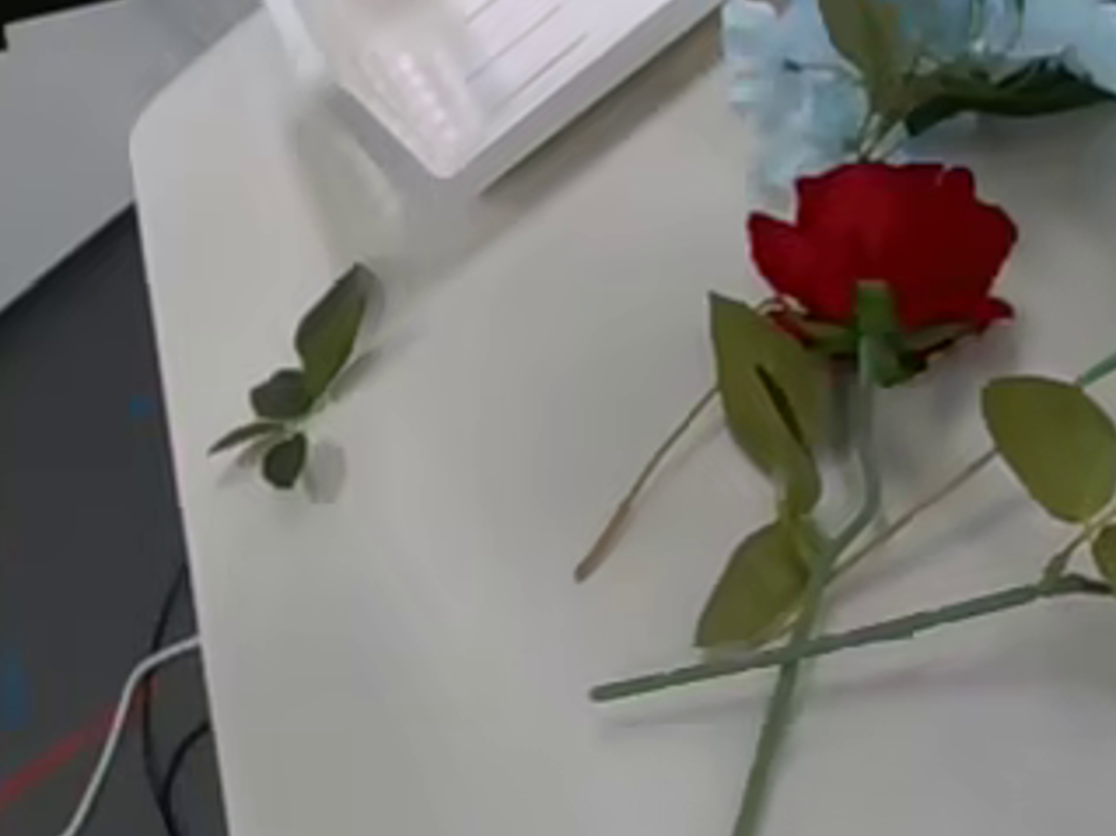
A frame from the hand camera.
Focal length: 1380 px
With y pointing up, when moving the mouse from the red rose at (935, 257) to the big leaf at (1065, 449), is the vertical offset negative or positive?
[1] negative
[2] positive

[1]

If you index the photo as a matrix with rows counted from the top, does the big leaf at (1065, 449) sit in a later row than the red rose at (935, 257)?
[1] no
[2] yes

[2]

